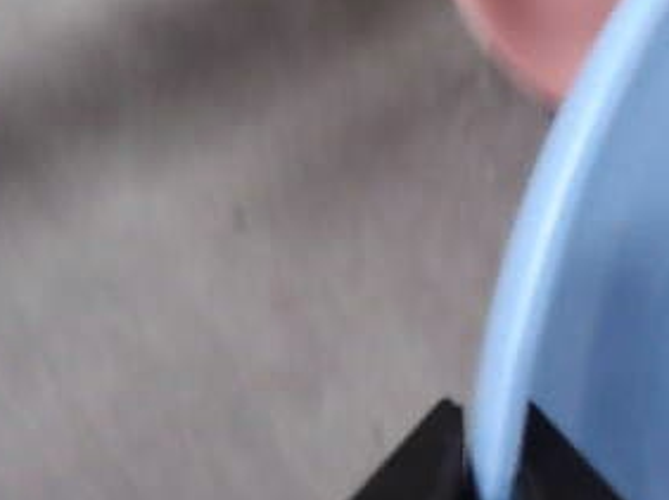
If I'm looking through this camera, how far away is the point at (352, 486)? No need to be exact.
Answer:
~39 centimeters
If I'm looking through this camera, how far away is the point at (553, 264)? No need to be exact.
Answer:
~10 centimeters
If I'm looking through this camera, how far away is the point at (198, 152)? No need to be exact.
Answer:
~47 centimeters
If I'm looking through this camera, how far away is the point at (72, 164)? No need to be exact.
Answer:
~48 centimeters
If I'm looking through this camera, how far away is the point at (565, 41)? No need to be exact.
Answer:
~39 centimeters
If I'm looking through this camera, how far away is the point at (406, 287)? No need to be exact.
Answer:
~42 centimeters
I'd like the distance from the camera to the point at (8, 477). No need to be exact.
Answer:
~41 centimeters
